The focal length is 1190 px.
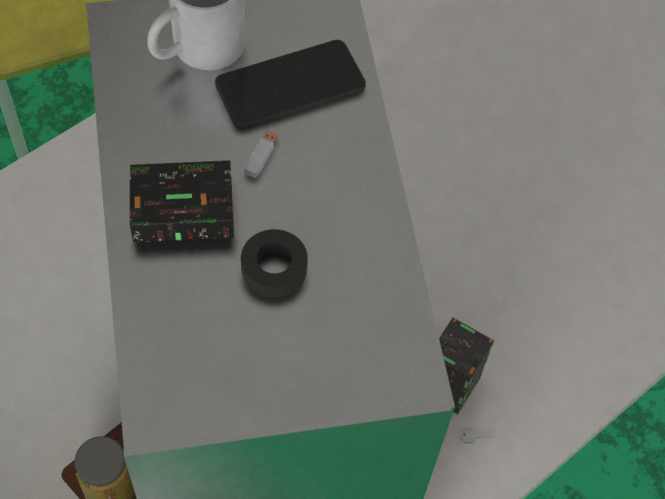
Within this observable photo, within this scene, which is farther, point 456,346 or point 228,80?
point 456,346

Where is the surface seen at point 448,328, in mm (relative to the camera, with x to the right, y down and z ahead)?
(158, 107, 1619)

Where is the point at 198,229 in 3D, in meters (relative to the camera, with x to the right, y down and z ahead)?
(-0.123, -0.019, 1.094)

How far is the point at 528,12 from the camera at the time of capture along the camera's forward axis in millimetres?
2077

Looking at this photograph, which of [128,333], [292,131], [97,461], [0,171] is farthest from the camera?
[0,171]

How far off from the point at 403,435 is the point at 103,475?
0.575m

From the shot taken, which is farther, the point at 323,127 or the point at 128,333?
the point at 323,127

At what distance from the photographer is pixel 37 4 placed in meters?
2.571

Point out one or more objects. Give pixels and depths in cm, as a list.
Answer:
- phone (289, 84): 119.6 cm
- box (464, 358): 159.7 cm

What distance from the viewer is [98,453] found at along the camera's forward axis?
4.992 feet

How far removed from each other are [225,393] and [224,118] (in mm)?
295

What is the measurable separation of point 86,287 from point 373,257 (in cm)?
77.5

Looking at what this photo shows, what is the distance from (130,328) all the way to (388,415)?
243 millimetres

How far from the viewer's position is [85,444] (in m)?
1.527

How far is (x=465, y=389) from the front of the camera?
161.6 centimetres

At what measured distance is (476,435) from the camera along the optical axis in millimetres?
1676

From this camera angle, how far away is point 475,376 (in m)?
1.627

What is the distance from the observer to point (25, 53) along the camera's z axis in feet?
8.210
